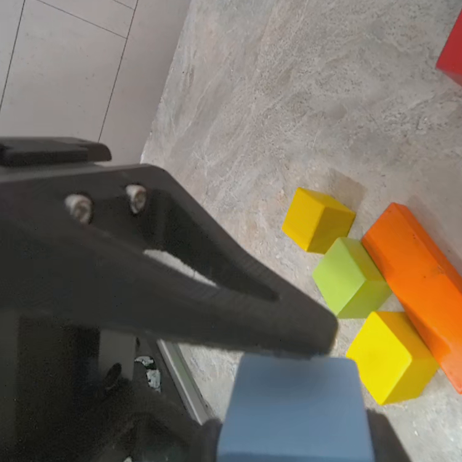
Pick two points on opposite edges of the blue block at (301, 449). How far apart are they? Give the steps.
Physical size ≈ 2.8 cm
Edges: (218, 449), (372, 449)
Apparent size = 372 − 218 = 154 px
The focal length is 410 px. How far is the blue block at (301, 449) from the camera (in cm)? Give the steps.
Depth = focal length × physical size ÷ apparent size = 410 × 2.8 ÷ 154 = 7.5 cm
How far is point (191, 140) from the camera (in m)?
0.486
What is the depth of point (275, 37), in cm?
37.8
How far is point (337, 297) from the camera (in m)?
0.230
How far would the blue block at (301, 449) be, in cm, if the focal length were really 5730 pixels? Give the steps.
Depth = focal length × physical size ÷ apparent size = 5730 × 2.8 ÷ 154 = 104.2 cm
